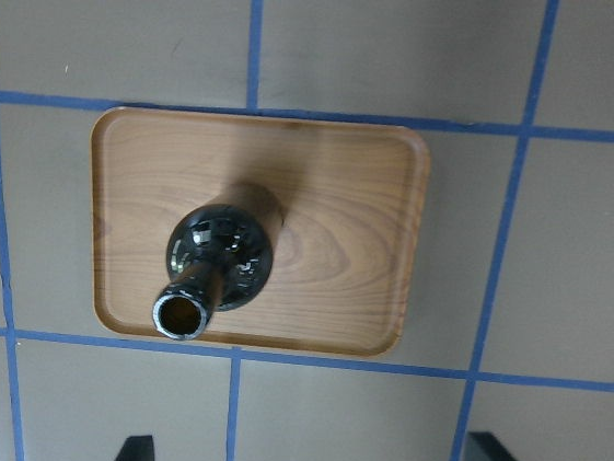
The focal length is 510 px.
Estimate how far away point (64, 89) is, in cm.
46.7
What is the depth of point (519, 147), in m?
0.452
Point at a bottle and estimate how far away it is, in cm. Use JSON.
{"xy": [221, 245], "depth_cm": 31.2}
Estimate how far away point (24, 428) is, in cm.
57.6
